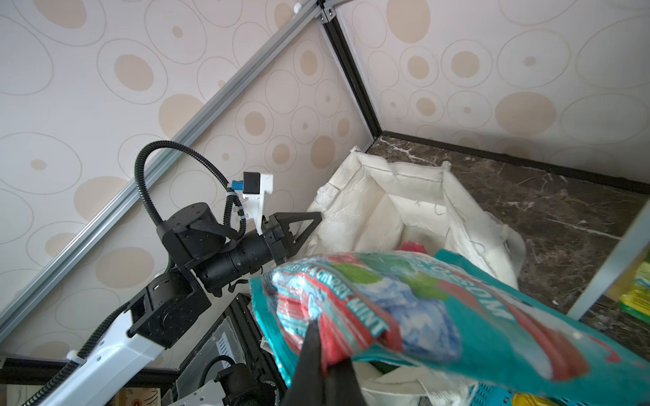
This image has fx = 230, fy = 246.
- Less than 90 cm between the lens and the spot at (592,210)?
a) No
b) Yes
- b
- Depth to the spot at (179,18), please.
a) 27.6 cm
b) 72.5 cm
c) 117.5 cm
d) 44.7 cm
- d
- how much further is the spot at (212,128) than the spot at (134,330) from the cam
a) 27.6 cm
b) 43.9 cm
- a
